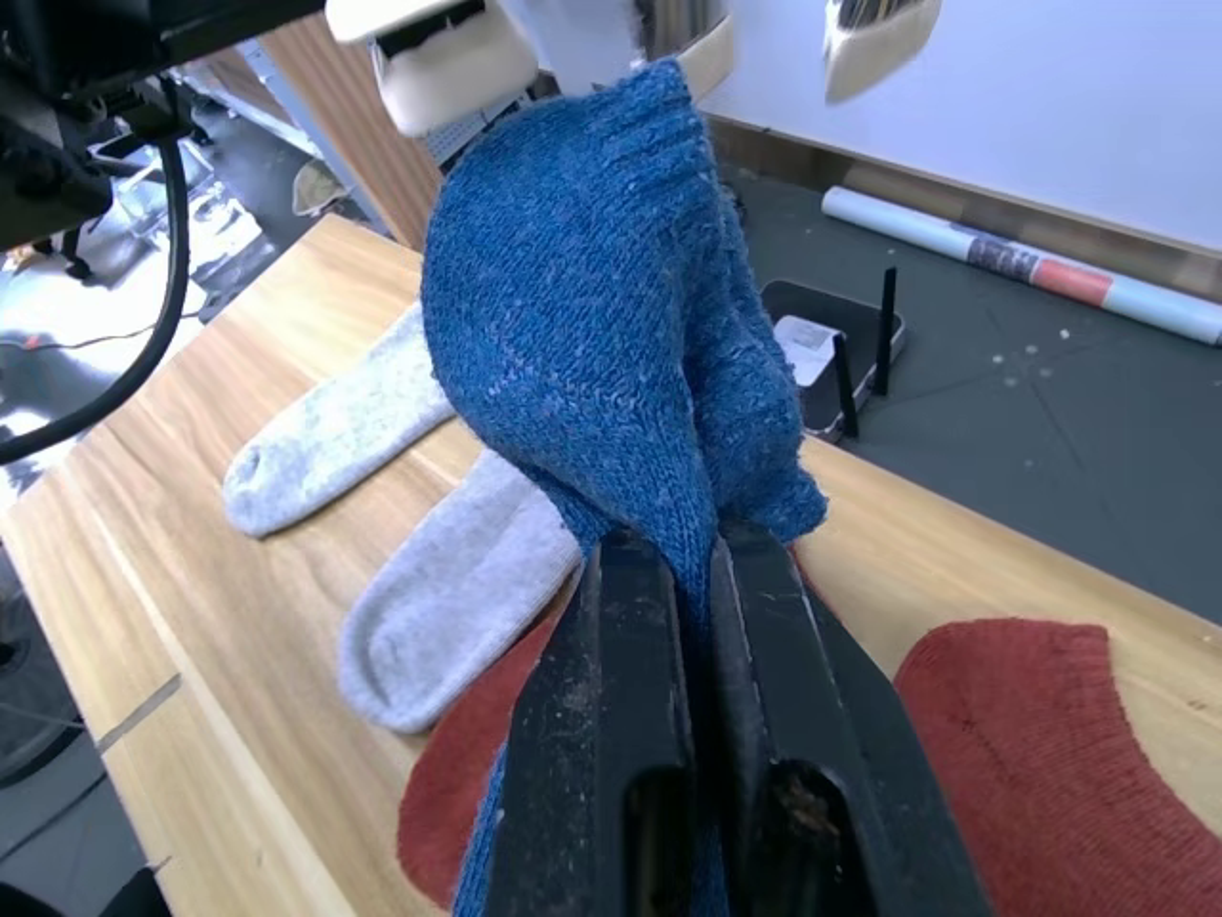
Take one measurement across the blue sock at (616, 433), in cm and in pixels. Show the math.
Actual span ≈ 4.4 cm
Opposite edges: (520, 467), (787, 374)
Span in the image = sqrt((787 - 520)^2 + (467 - 374)^2) = 283 px
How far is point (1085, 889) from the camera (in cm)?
18.2
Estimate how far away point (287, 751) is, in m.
0.301
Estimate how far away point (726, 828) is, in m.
0.069
